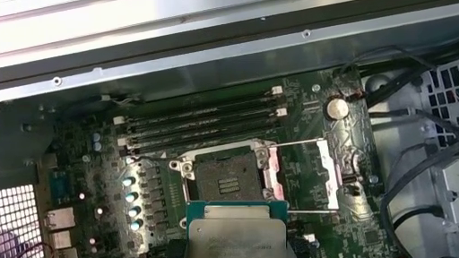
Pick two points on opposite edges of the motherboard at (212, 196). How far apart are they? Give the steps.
Actual size ≈ 30.2 cm
Edge pixels: (46, 217), (380, 176)
Size in the image = √((380 − 46)² + (217 − 176)²) = 337 px
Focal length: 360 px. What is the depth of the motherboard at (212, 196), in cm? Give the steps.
Depth = focal length × actual size ÷ size in the image = 360 × 30.2 ÷ 337 = 32.3 cm
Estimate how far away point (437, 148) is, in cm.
33.9
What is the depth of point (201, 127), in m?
0.34
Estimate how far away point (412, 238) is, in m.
0.34
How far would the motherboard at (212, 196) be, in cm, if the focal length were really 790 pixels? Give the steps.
Depth = focal length × actual size ÷ size in the image = 790 × 30.2 ÷ 337 = 70.8 cm
